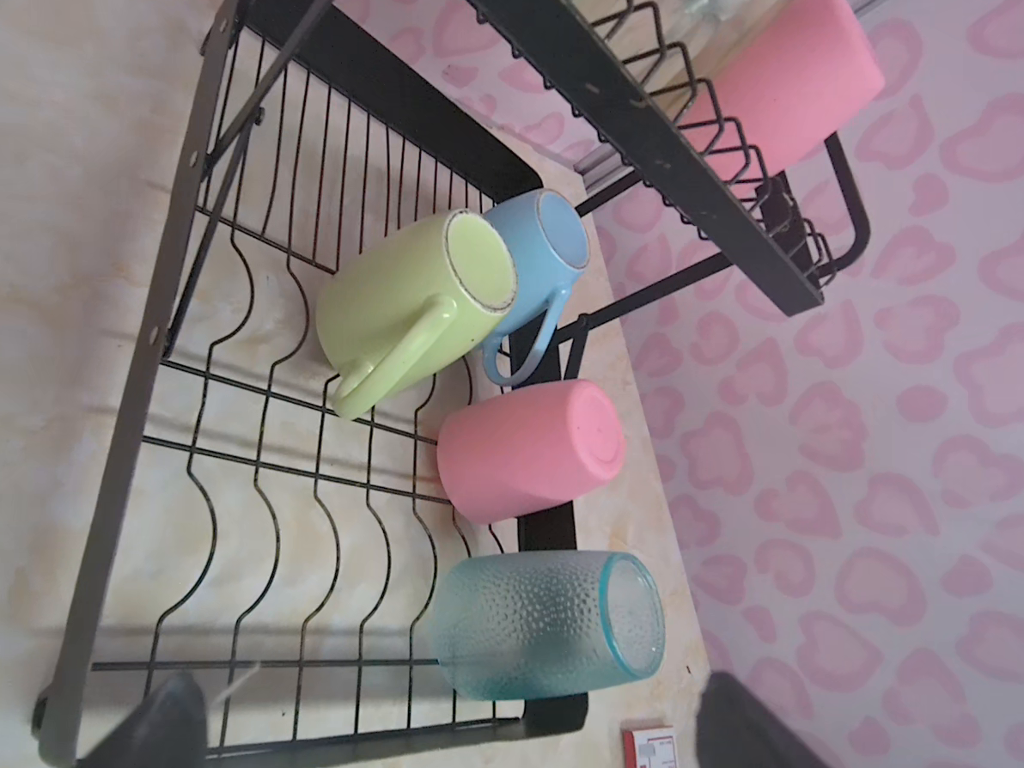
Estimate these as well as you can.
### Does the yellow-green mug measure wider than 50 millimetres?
yes

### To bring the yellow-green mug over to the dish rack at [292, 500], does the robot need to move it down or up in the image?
down

